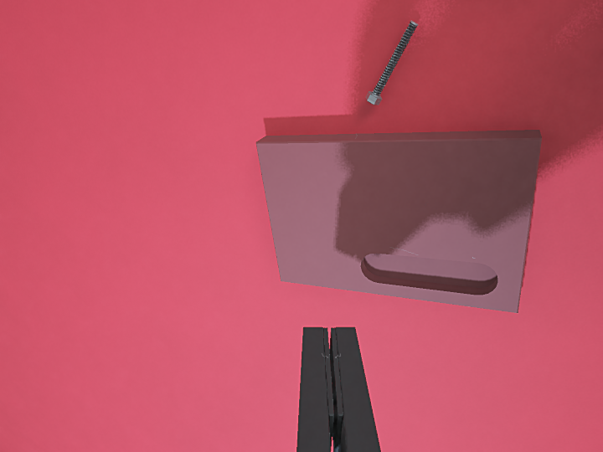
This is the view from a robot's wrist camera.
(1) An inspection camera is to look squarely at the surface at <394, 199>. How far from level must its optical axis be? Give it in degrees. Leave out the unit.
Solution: 90
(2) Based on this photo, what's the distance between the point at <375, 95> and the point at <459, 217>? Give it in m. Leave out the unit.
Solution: 0.05
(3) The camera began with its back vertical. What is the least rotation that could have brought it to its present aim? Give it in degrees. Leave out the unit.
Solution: 54
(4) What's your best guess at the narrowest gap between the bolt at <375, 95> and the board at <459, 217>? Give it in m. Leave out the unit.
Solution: 0.01
